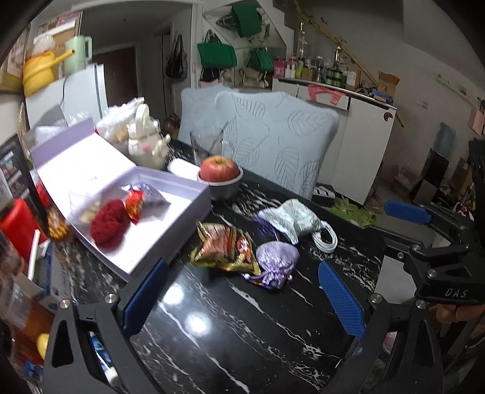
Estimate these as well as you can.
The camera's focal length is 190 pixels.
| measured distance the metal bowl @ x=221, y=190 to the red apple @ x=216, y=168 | 4 centimeters |
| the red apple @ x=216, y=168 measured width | 8 centimeters |
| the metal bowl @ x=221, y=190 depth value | 37 centimeters |
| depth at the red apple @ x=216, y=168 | 35 centimeters |
